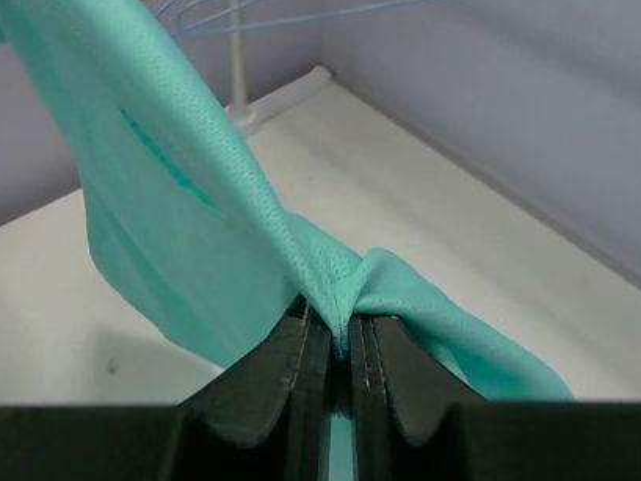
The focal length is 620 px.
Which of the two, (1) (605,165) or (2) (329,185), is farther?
(2) (329,185)

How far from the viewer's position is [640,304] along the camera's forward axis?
0.77 meters

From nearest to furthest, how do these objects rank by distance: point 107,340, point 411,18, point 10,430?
point 10,430 → point 107,340 → point 411,18

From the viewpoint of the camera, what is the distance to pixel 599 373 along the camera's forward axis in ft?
2.29

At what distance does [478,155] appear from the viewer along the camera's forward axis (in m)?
0.94

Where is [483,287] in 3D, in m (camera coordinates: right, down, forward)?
(0.207, 0.059, 0.780)

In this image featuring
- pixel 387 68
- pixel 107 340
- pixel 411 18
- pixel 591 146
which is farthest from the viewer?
pixel 387 68

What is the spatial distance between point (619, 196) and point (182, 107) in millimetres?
762

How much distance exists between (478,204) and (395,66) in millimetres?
274

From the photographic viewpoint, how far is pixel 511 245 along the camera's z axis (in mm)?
829

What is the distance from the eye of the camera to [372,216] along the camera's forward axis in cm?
85.7

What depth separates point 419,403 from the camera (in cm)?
7.8

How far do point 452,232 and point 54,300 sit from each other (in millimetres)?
515

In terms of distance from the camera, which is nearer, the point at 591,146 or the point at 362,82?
the point at 591,146

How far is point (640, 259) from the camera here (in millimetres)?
798

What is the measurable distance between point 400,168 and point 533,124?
0.20 meters

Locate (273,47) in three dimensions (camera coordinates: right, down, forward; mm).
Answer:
(-77, -316, 1003)

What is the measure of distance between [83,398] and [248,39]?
578 millimetres

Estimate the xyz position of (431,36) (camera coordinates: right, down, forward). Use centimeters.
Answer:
(16.5, -30.1, 89.7)

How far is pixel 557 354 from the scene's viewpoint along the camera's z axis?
28.19 inches

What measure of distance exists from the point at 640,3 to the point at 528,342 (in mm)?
399

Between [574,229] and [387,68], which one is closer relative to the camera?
[574,229]

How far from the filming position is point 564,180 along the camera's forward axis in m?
0.83
